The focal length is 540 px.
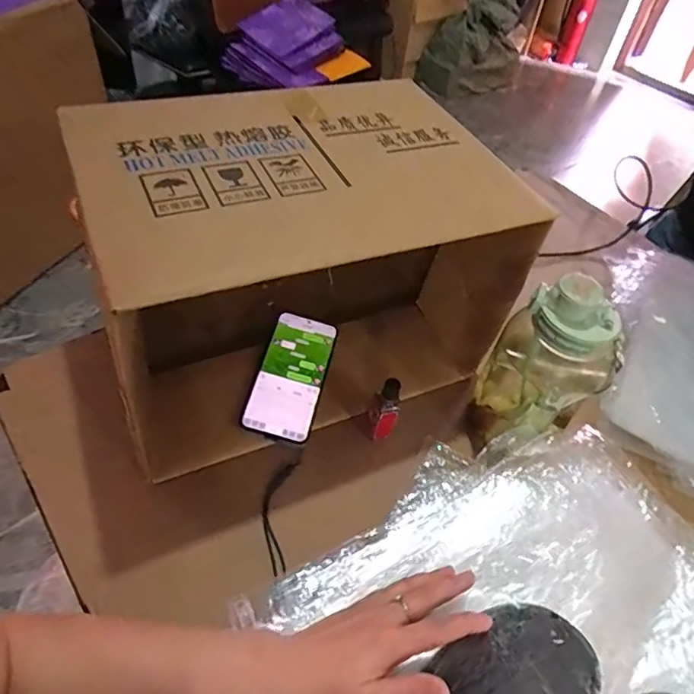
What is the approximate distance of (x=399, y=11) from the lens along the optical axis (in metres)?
2.43

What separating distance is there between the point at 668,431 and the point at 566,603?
11.10 inches

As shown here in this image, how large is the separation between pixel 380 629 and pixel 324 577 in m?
0.09

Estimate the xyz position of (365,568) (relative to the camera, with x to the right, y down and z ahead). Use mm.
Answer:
(17, 199, 483)

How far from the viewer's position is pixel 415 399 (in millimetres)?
629

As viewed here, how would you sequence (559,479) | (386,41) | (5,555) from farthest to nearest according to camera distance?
(386,41)
(5,555)
(559,479)

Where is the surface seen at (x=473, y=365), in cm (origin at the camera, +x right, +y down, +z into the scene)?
(15.3, 2.3, 64.9)

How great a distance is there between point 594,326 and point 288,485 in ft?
1.08

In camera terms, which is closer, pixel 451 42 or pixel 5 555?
pixel 5 555

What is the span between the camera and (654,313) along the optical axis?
748 millimetres

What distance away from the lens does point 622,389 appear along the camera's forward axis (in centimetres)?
67.4

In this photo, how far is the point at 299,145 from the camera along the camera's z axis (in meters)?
0.51

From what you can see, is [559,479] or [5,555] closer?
[559,479]

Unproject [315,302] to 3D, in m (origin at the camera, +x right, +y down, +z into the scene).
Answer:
(-0.037, -0.052, 0.631)

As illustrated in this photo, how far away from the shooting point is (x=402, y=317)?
68.4cm

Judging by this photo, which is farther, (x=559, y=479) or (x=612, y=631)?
(x=559, y=479)

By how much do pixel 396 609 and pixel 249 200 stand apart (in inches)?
13.76

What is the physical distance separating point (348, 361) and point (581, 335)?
10.25 inches

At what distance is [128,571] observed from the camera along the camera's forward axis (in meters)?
0.48

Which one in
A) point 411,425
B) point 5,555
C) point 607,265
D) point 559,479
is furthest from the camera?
point 5,555

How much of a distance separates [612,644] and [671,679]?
0.05 metres

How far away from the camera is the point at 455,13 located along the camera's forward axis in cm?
250.2

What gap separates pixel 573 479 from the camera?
532 millimetres
